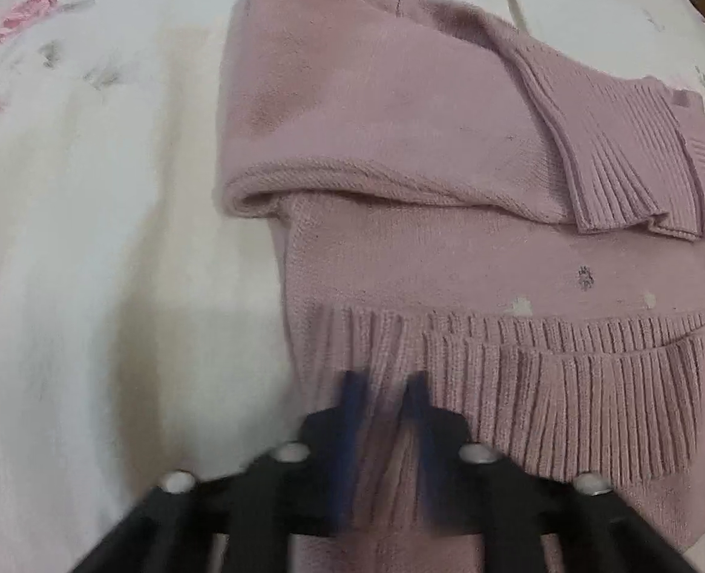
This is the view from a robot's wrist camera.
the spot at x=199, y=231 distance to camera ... 0.143 m.
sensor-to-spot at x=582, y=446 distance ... 0.140 m.
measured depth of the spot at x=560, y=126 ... 0.191 m.
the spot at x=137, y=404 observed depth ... 0.119 m.
